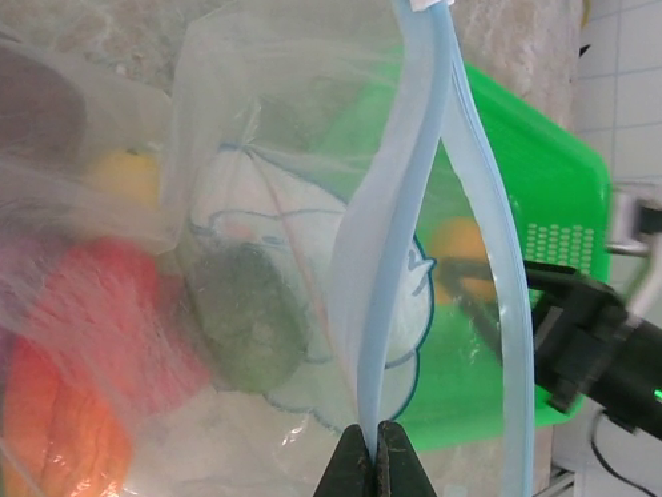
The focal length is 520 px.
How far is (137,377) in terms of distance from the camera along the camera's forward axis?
29.3 cm

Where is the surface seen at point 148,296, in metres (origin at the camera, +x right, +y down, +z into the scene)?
(-0.101, 0.027, 0.297)

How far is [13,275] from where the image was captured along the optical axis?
259 mm

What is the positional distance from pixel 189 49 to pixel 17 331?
0.628 feet

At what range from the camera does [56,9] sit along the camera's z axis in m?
0.285

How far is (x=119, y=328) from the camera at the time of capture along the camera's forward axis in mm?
286

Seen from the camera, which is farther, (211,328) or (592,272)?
(592,272)

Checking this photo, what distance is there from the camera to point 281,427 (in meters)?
0.367

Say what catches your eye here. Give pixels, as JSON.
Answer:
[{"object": "pale-blue zipper", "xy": [396, 255]}]

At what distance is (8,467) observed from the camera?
26.0 centimetres

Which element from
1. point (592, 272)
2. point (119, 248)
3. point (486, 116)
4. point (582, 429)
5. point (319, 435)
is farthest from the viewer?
point (582, 429)

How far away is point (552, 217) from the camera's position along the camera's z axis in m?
0.565

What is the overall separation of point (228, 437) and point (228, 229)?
0.458 ft

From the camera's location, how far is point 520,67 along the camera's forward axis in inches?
22.98

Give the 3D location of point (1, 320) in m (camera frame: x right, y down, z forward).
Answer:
(-0.155, 0.034, 0.253)

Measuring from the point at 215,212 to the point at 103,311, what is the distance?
3.40 inches

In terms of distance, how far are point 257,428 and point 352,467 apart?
11.97 inches

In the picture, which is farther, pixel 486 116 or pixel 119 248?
pixel 486 116
